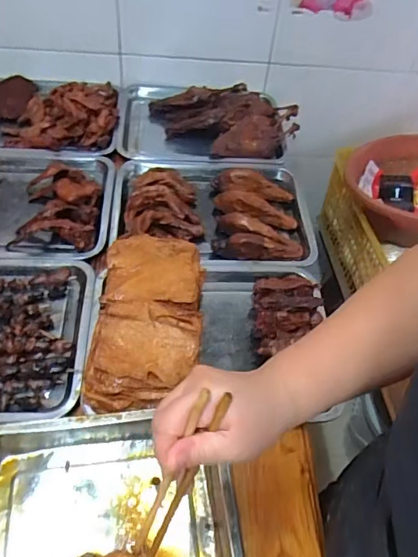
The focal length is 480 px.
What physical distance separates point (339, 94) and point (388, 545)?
3.449 feet

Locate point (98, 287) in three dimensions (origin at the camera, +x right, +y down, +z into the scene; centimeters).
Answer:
(-17.1, 1.4, 74.7)

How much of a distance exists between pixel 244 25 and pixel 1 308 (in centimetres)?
76.7

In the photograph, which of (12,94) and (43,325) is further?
(12,94)

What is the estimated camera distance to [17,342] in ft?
2.17

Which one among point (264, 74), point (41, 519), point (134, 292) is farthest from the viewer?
point (264, 74)

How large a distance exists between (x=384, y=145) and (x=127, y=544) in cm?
101.4

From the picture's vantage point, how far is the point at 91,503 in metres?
0.57

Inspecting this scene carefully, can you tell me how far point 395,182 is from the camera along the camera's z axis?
1.23 metres

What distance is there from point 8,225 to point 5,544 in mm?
499

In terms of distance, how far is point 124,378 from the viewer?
591 millimetres

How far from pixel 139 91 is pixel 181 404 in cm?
86.0

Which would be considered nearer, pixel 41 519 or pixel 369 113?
pixel 41 519

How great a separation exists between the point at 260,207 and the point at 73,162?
369 mm

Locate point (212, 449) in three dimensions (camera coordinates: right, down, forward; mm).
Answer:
(3, 128, 368)

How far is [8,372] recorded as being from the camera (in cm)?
63.3

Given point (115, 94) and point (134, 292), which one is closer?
point (134, 292)

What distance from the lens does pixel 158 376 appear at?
59.2 cm

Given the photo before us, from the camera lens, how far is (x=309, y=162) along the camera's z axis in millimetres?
1268

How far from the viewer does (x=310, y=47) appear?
3.430ft

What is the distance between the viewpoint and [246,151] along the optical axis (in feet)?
3.19

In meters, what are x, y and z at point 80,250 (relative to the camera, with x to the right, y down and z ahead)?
(-0.209, -0.046, 0.784)

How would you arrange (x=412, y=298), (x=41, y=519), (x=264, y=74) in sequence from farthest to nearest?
1. (x=264, y=74)
2. (x=41, y=519)
3. (x=412, y=298)
